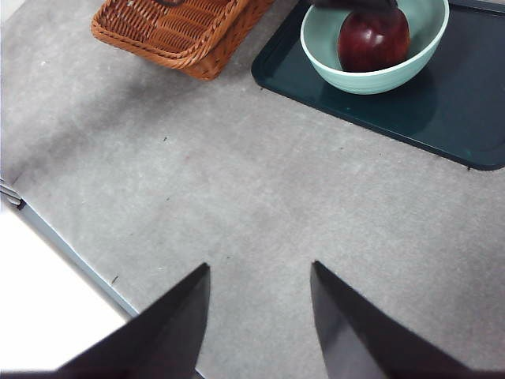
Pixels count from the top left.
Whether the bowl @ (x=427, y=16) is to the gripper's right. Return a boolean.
true
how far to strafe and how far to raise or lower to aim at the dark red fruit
10 cm right; 8 cm up
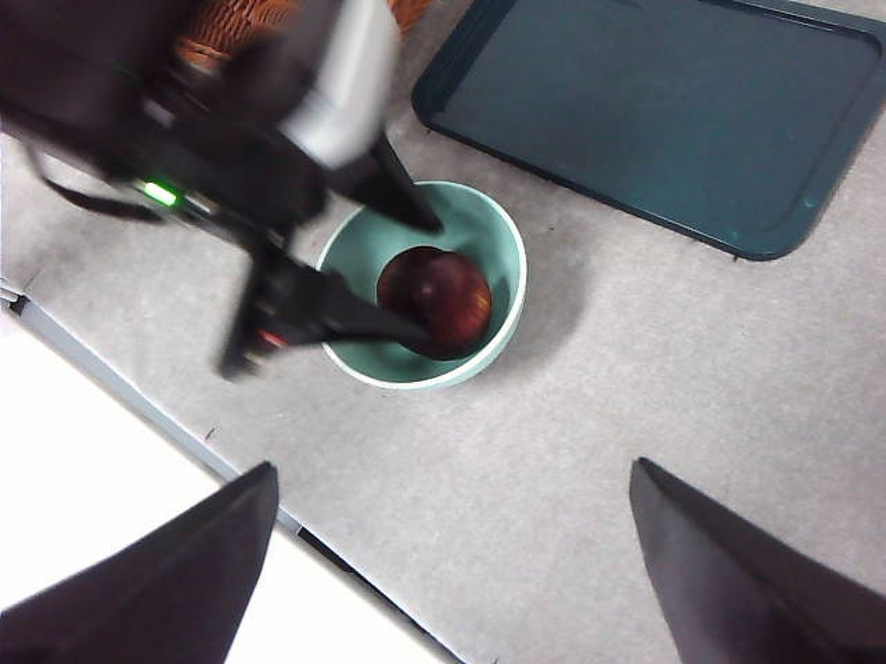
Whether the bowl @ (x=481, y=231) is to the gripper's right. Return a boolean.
true
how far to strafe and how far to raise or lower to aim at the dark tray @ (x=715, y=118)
15 cm right; 5 cm up
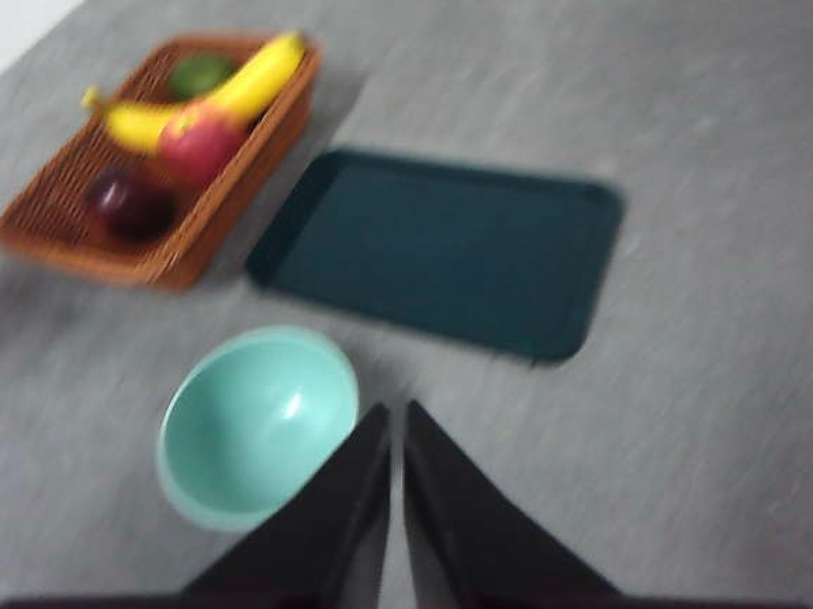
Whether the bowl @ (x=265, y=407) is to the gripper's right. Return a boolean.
false
